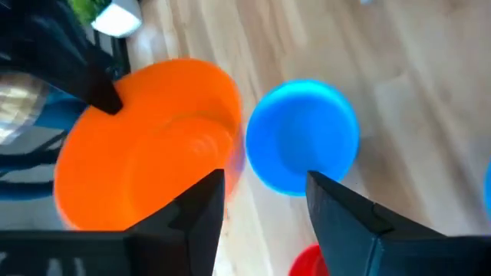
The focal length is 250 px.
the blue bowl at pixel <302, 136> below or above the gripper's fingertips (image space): above
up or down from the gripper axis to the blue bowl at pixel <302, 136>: down
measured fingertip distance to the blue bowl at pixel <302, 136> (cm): 18.5
